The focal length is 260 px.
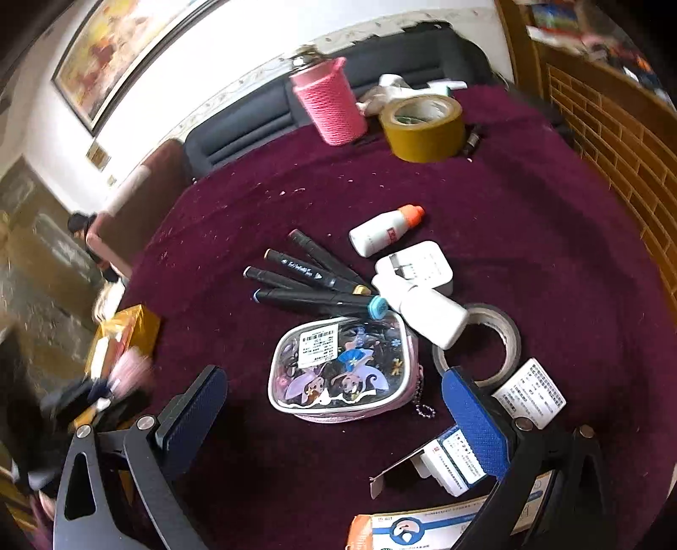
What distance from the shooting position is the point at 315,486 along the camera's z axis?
0.143 meters

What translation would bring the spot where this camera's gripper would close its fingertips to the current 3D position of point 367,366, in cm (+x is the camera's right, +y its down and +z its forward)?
(1.8, 0.7, 1.6)

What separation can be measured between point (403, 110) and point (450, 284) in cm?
26.2

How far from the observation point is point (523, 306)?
0.489 feet

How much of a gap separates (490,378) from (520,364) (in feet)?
0.081

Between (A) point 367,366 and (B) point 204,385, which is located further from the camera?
(A) point 367,366

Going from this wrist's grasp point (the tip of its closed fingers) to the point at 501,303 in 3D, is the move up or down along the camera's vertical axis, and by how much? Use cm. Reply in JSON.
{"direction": "up", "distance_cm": 2.8}

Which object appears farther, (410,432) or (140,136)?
(140,136)

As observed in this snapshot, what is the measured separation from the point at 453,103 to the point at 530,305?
26.2 cm

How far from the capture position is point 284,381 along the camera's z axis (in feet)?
0.538

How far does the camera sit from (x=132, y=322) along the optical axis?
1.001 feet

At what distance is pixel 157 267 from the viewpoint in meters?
0.450

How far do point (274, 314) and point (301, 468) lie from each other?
5.60 inches

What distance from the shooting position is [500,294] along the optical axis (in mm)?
162

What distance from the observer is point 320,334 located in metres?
0.176

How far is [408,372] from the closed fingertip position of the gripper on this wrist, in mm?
40

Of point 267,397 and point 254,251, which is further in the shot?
point 254,251

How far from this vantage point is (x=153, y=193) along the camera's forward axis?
1.252 metres

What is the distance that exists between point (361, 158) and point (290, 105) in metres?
1.119

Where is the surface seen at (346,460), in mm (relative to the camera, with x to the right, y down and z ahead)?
(8, 113, 147)

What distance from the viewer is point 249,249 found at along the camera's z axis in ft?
1.051

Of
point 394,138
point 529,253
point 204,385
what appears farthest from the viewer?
point 394,138

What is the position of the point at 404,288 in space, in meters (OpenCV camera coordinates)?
(0.043, -0.002, 0.158)

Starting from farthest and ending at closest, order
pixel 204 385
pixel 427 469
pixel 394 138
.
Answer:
pixel 394 138 → pixel 427 469 → pixel 204 385

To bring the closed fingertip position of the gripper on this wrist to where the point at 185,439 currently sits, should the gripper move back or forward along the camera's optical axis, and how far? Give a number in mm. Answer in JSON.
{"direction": "back", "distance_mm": 63}

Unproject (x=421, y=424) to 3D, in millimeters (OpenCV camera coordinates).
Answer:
(55, 84, 142)

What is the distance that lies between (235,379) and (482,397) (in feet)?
0.687
